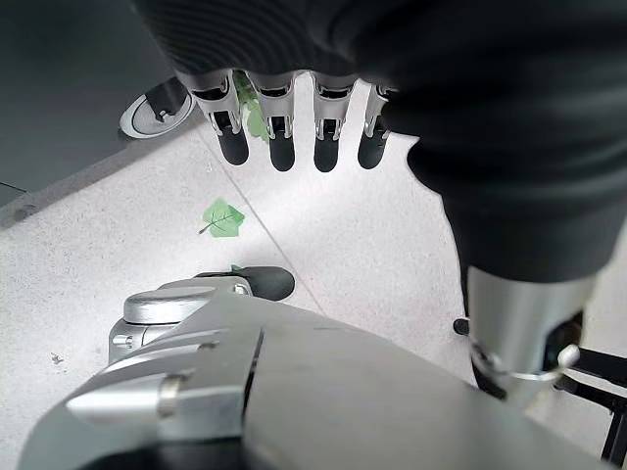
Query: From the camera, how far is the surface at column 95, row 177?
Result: Maybe 51.8 cm.
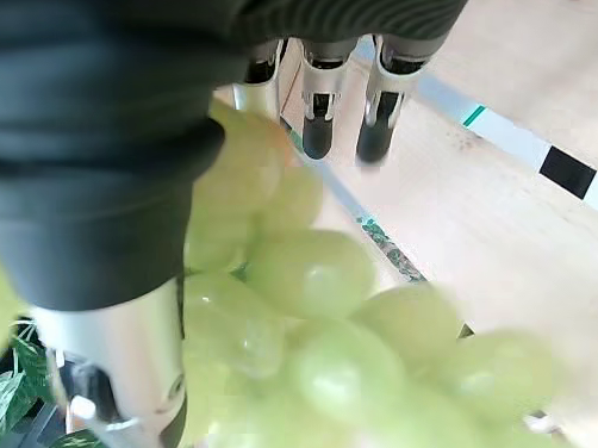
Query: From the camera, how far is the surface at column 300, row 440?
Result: Maybe 11.7 cm.
